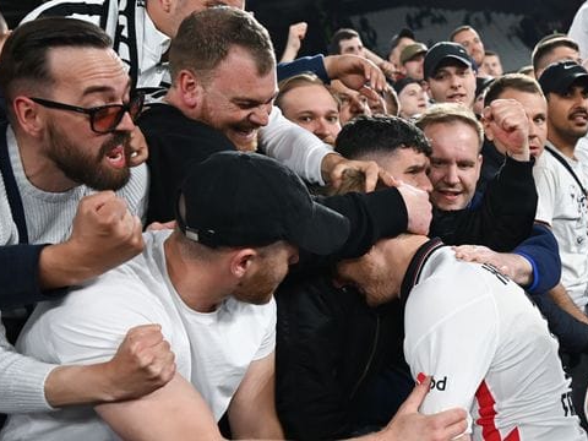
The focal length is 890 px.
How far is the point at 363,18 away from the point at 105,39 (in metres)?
7.43

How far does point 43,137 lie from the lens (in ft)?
6.67

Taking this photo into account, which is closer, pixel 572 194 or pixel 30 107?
pixel 30 107

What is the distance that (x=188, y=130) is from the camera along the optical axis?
8.04ft

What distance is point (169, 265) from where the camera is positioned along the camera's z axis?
2.08 metres

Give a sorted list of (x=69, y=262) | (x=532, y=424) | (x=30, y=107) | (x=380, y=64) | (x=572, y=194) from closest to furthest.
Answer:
(x=69, y=262)
(x=30, y=107)
(x=532, y=424)
(x=572, y=194)
(x=380, y=64)

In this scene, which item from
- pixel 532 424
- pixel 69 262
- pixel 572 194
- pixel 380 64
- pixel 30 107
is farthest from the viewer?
pixel 380 64

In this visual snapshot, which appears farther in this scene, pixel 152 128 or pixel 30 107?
pixel 152 128

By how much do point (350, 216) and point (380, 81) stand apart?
1011mm

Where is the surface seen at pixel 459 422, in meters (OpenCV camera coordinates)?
(0.38, 0.46, 2.06)

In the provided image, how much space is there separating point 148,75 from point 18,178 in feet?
3.59

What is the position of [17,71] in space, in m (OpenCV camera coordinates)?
(-0.65, -0.35, 2.06)

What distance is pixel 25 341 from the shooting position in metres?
1.96

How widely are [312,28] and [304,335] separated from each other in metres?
6.94

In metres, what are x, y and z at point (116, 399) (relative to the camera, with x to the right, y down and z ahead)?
(-0.35, 0.35, 1.74)

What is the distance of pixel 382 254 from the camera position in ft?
8.24

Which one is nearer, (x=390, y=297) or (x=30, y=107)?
(x=30, y=107)

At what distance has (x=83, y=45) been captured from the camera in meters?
2.10

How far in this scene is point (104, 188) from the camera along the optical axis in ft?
6.81

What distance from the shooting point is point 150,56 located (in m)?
3.03

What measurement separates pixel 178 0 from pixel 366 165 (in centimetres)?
91

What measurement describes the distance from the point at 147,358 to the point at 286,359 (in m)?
0.83

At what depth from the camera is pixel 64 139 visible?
80.0 inches
